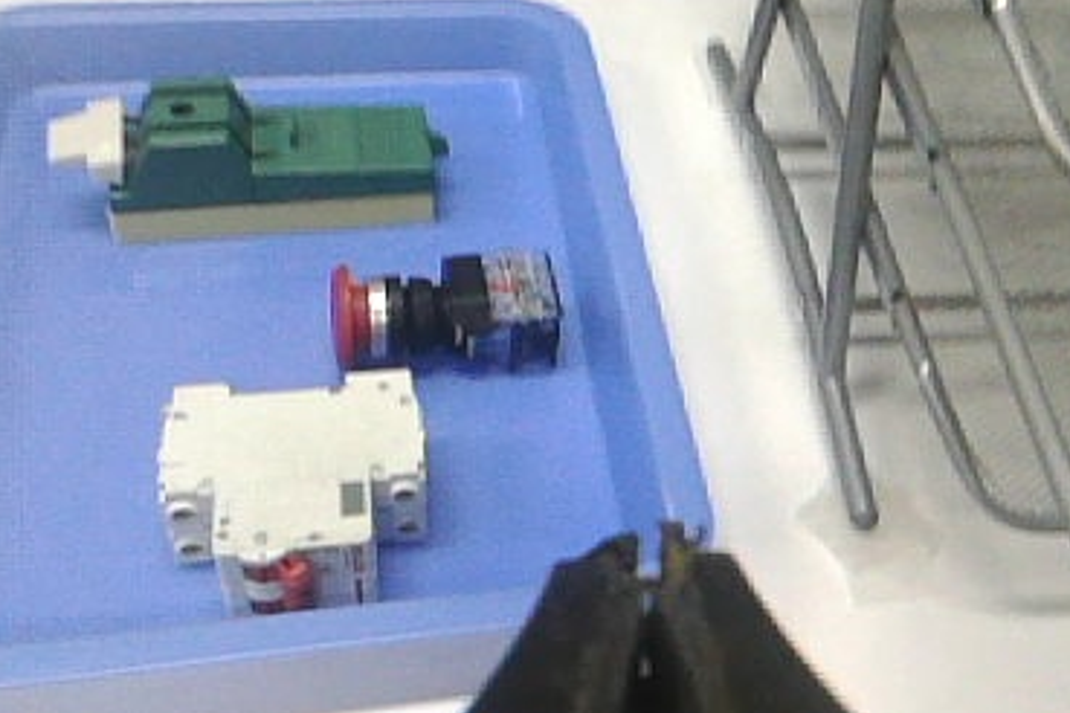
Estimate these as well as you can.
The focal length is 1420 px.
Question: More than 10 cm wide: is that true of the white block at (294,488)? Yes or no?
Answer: no

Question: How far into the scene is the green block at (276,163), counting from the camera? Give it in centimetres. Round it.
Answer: Roughly 52 cm from the viewpoint.

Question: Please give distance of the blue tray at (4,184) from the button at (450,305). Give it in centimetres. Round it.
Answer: Straight line: 19 cm.

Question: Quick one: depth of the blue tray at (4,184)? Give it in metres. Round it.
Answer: 0.54 m.

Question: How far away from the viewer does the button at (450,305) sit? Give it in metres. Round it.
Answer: Looks like 0.48 m.

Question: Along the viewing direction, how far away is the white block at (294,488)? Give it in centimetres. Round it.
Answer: The depth is 41 cm.

